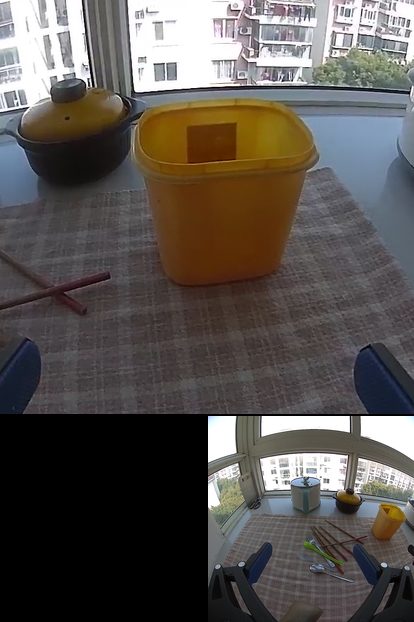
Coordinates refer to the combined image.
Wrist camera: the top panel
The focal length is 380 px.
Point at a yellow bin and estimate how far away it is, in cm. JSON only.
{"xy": [222, 197], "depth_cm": 27.6}
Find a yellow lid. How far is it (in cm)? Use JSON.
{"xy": [74, 116], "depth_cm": 43.8}
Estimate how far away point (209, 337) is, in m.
0.317
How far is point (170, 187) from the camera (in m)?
0.269
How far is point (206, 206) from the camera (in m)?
0.282
